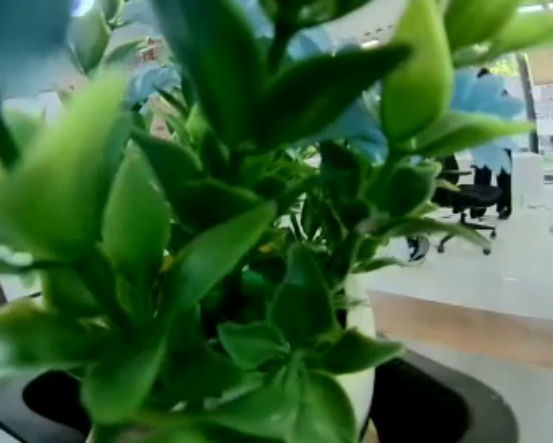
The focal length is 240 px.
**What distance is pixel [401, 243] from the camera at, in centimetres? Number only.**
174.7

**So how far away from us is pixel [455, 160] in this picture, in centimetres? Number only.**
205.0

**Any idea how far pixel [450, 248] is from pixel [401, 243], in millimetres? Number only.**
559

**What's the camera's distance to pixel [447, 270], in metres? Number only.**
1.597

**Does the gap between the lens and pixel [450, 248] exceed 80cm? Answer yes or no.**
yes

